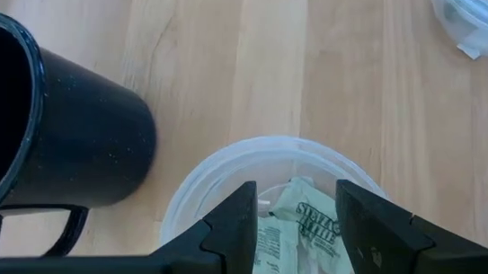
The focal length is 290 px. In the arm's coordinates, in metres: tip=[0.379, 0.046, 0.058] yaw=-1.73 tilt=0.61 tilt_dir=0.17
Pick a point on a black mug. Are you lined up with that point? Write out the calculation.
Black mug: pixel (63, 145)
Where the gripper would land if lowered straight down: (308, 194)
Error right in the image ≈ -0.106 m
Error up in the image ≈ 0.021 m
Image right, in the arm's axes = (cos(yaw), sin(yaw)) = (cos(-1.73), sin(-1.73)) = (-0.159, -0.987)
Image up, in the arm's axes = (-sin(yaw), cos(yaw)) = (0.987, -0.159)
Move = error right × image right + error up × image up = -0.106 × (-0.159, -0.987) + 0.021 × (0.987, -0.159) = (0.038, 0.101) m
Target = tip + move = (0.379, 0.046) + (0.038, 0.101) = (0.417, 0.147) m
Distance to move = √(0.038² + 0.101²) = 0.108 m
Lined up (within 0.02 m)? 0.108 ≥ 0.02, so no
